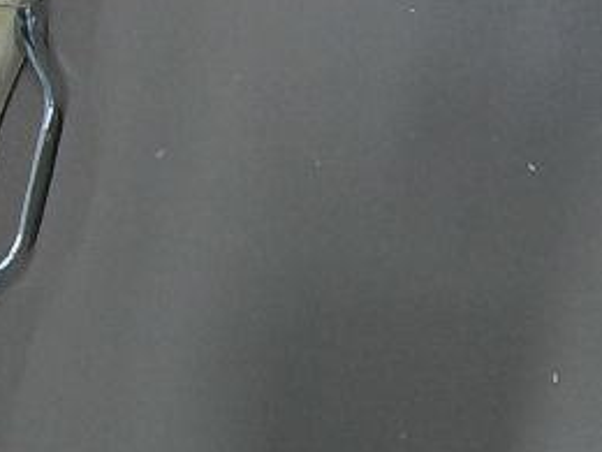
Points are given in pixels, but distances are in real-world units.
Q: How much distance lies between pixel (505, 288) and pixel (373, 246), point to point?
A: 47 mm
Q: So how far is pixel (114, 205) from pixel (385, 1)?
A: 118 mm
Q: What distance separates pixel (373, 246) from the camera?
A: 368 mm
Q: What's the range from the camera to pixel (31, 130)?
A: 396 mm
Q: What's the z-distance of pixel (244, 5) from the camera?
A: 382 mm
Q: Say the depth of pixel (385, 1).
A: 369 mm
Q: What's the camera depth reading for pixel (505, 288)?
A: 356 mm
